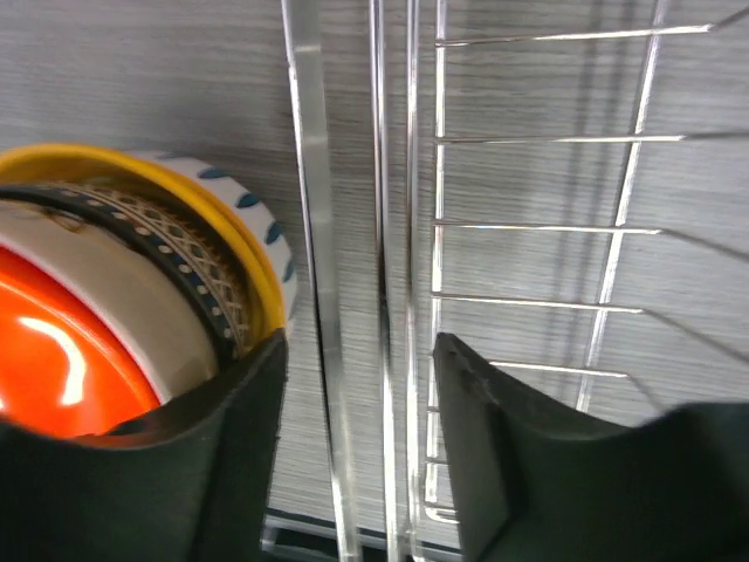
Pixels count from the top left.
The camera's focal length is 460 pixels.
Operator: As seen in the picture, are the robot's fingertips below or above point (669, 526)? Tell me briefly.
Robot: The robot's fingertips appear above point (669, 526) in the picture.
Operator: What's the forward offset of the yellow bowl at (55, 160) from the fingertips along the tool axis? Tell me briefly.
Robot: The yellow bowl: 1.3 inches.
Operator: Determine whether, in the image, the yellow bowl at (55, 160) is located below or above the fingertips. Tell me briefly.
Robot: The yellow bowl at (55, 160) appears above the fingertips in the image.
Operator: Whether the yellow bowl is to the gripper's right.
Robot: no
